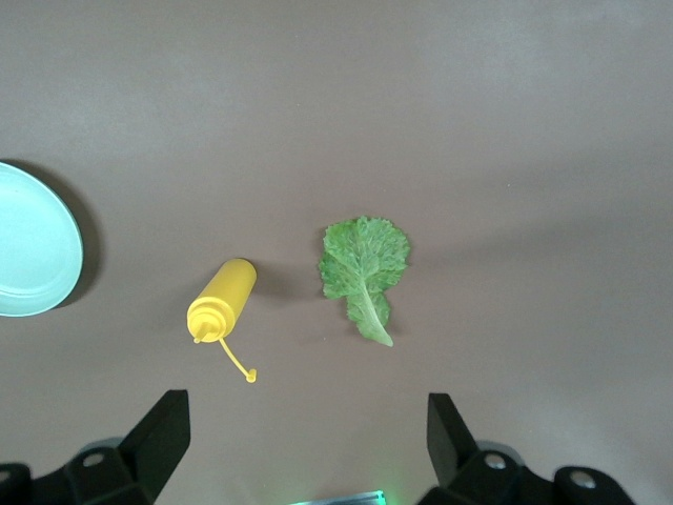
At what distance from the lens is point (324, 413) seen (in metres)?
0.605

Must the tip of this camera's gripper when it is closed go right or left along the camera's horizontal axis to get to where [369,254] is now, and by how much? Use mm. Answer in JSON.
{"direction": "right", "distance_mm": 49}

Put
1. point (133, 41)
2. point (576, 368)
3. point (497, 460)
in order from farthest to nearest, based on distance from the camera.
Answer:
point (576, 368), point (133, 41), point (497, 460)

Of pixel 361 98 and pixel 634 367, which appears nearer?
pixel 361 98

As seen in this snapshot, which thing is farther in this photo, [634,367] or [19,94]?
[634,367]

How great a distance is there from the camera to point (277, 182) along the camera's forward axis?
1.643 ft

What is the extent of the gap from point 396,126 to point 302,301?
25.4cm

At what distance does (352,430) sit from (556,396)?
12.21 inches

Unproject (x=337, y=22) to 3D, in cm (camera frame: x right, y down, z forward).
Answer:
(-0.2, -25.8, 44.9)

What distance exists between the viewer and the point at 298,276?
0.538 m

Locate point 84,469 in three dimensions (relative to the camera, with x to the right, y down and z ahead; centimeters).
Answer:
(-6.4, 5.4, 10.1)

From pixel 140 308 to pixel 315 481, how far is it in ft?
1.252

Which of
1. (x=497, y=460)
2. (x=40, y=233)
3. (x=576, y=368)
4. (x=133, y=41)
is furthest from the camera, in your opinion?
(x=576, y=368)

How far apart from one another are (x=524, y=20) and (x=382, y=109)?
0.605 feet

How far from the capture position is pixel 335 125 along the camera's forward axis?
482 mm

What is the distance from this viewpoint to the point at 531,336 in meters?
0.572

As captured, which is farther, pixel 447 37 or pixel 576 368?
pixel 576 368

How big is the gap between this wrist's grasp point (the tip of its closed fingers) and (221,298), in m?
0.259

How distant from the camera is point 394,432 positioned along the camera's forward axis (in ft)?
2.025

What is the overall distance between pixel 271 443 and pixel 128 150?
0.459 meters

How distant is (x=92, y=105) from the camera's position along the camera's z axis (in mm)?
471

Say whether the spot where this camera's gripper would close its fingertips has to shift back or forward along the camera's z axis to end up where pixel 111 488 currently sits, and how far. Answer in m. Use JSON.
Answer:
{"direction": "back", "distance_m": 0.069}

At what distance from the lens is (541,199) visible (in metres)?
0.514

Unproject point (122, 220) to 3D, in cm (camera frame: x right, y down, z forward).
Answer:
(-27.4, -4.3, 51.1)

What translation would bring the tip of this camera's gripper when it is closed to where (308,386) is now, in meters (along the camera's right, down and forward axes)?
(-0.033, 0.132, 0.426)

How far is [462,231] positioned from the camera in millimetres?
525

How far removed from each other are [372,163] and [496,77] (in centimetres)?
17.3
